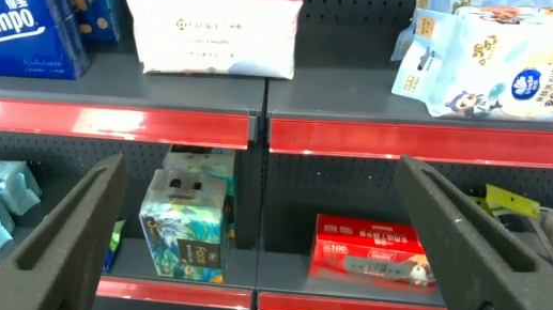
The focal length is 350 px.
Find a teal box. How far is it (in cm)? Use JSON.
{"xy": [181, 208], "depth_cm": 56.8}
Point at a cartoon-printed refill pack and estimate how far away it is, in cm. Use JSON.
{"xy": [367, 251], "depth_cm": 62.5}
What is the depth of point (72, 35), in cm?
44.3
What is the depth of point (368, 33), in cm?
58.2
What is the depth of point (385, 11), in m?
0.580
